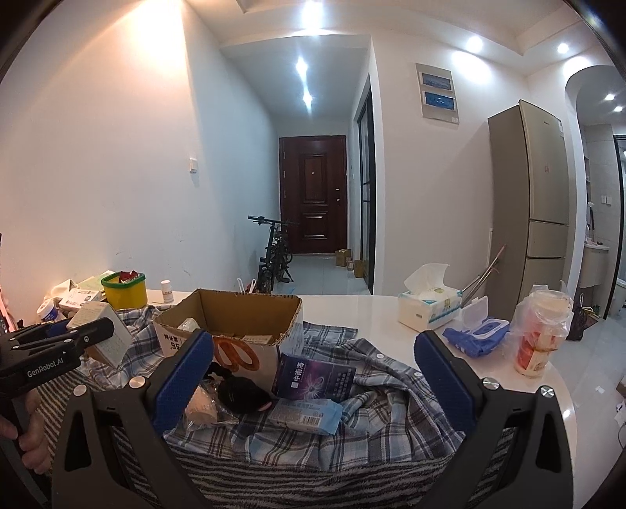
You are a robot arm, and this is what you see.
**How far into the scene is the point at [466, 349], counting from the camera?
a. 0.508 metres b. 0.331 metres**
b

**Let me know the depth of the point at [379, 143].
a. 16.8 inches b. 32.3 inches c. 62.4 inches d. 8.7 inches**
c

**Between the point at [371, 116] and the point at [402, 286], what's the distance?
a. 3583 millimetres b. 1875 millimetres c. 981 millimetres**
b

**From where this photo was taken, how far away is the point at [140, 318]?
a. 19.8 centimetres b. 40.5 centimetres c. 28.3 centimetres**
b

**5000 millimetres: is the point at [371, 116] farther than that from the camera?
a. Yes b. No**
b

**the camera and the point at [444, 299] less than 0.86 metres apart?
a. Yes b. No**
a

